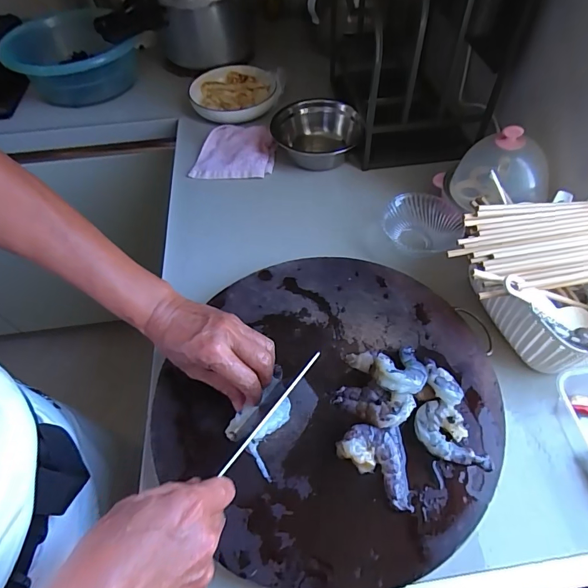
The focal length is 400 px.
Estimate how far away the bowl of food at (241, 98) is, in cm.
84.9
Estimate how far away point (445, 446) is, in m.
0.397
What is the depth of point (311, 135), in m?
0.709
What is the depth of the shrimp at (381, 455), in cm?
39.2
